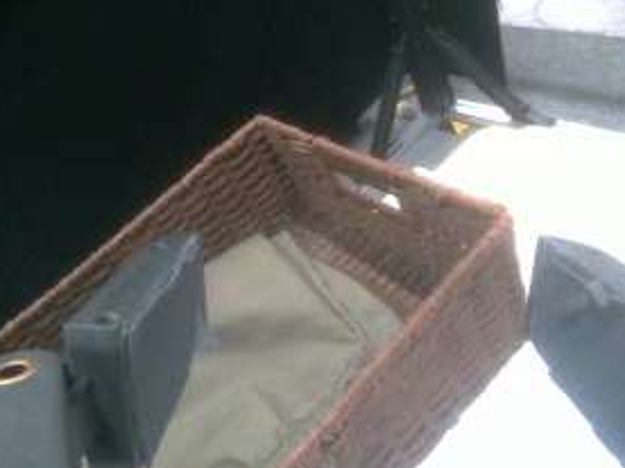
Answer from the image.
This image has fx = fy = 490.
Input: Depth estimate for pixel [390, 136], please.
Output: ~61.6 inches
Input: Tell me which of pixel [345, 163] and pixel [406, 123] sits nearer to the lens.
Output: Pixel [345, 163]
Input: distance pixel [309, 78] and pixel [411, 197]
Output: ~42.4 inches
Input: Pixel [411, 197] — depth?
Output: ~12.3 inches
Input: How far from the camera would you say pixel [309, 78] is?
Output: ~51.7 inches
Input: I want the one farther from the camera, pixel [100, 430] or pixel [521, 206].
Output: Pixel [521, 206]
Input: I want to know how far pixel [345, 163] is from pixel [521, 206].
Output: ~7.0 inches
